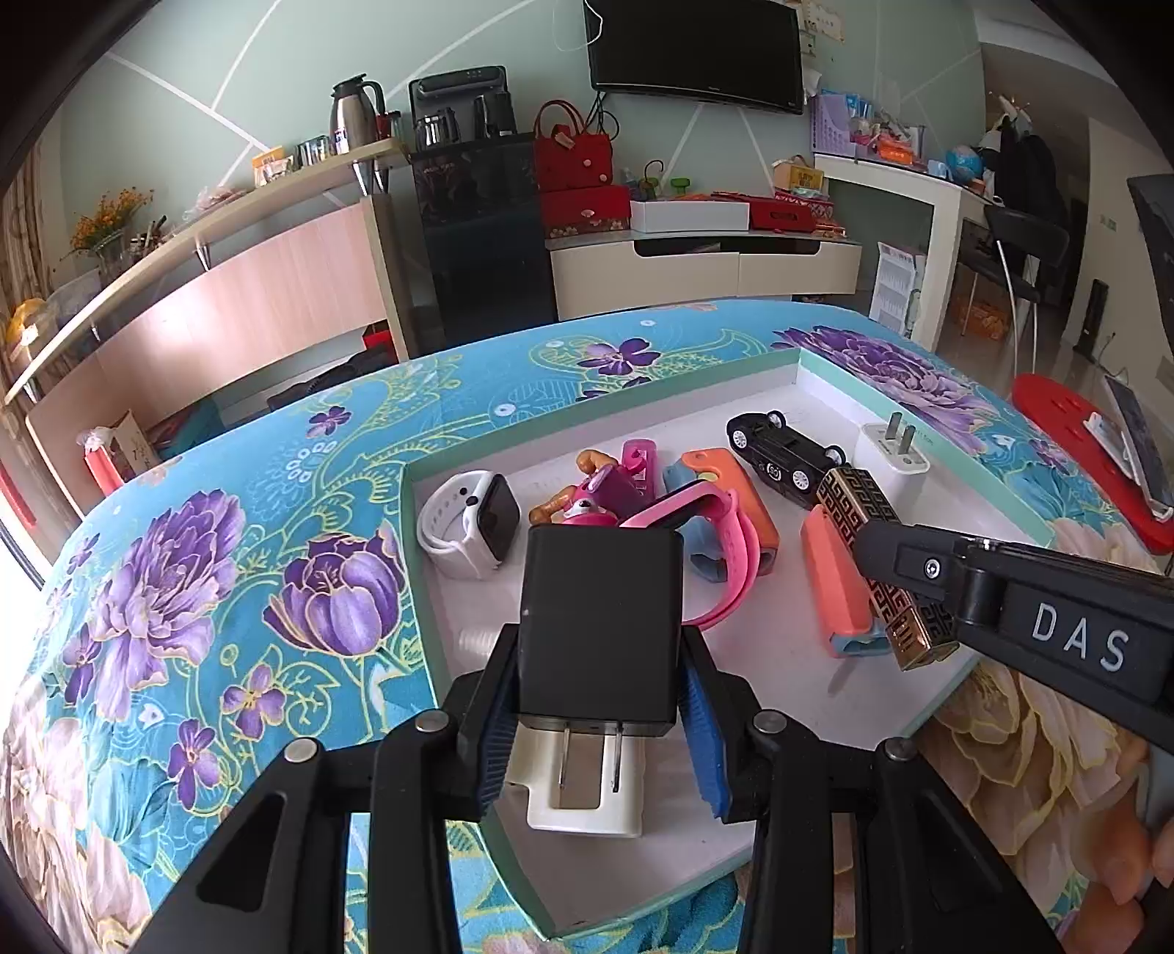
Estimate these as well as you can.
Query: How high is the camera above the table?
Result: 16.3 centimeters
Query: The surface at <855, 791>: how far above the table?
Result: 8.4 centimeters
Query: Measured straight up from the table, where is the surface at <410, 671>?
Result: 0.0 centimeters
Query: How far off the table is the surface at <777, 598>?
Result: 0.0 centimeters
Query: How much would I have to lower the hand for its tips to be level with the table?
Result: 4.5 centimeters
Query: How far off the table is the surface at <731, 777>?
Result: 8.5 centimeters
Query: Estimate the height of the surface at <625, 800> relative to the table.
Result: 3.4 centimeters
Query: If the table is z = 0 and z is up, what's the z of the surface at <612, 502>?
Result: 2.7 centimeters
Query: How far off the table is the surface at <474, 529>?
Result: 2.7 centimeters
